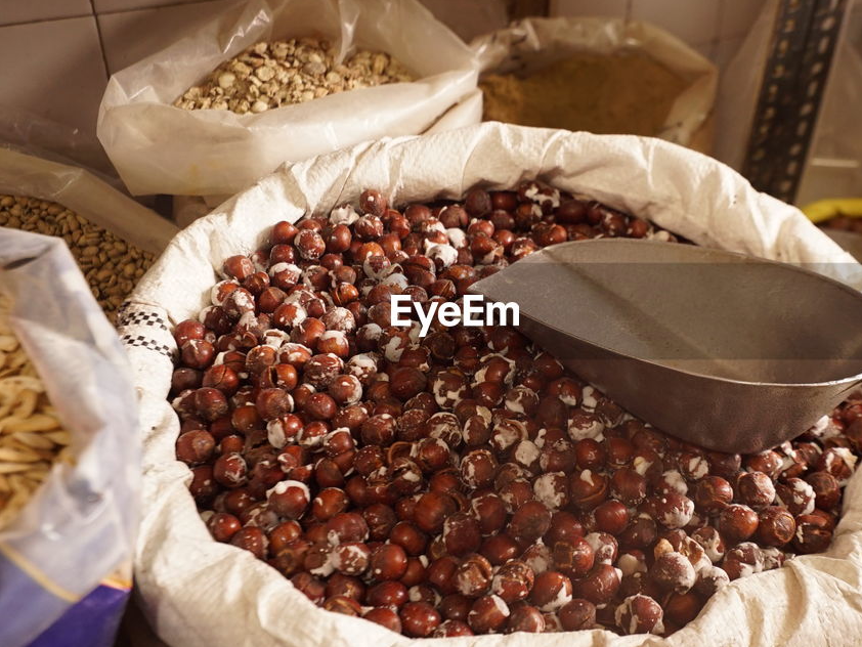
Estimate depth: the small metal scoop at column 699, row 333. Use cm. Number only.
66

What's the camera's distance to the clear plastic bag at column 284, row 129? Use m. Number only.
0.71

